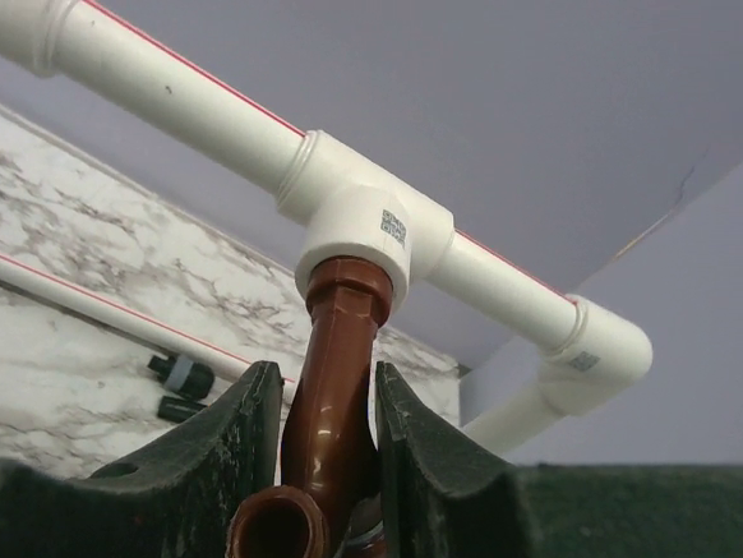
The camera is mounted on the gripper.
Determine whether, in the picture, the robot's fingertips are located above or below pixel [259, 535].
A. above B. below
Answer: A. above
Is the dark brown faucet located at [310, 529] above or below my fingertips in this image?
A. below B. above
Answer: A. below
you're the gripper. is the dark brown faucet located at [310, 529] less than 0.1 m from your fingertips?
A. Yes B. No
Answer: A. Yes
